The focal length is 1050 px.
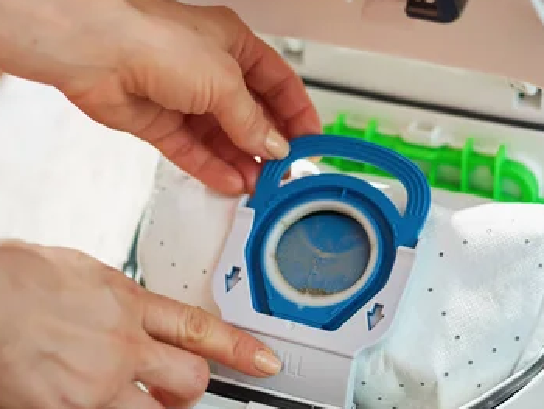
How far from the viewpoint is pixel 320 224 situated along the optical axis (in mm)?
749

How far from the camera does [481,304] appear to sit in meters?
0.69

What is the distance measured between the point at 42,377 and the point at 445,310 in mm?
265

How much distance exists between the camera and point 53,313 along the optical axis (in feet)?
1.88

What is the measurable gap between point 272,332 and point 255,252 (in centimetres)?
6

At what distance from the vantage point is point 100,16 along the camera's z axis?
0.64 metres

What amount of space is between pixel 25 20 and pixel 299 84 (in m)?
0.22

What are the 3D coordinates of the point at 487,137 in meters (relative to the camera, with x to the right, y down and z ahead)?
(0.17, -0.05, 0.82)

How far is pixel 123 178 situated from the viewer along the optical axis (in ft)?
3.35

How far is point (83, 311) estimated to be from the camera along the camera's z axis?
23.1 inches

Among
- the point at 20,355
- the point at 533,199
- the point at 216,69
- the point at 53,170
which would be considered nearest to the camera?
the point at 20,355

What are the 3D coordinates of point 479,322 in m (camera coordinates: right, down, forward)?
(0.14, 0.08, 0.68)

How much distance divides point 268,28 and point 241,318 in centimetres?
22

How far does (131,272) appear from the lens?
810 mm

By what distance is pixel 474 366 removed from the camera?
68 cm

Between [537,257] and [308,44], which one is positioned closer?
[537,257]

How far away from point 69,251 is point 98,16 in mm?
144

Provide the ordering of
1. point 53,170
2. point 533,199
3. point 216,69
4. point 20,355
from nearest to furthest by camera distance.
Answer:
1. point 20,355
2. point 216,69
3. point 533,199
4. point 53,170

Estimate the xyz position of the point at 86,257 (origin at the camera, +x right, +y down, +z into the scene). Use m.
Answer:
(-0.11, 0.03, 0.62)

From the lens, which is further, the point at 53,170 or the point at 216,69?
the point at 53,170

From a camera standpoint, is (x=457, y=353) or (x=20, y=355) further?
(x=457, y=353)

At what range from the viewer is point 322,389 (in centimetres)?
69

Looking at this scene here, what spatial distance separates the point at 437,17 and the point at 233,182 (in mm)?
186
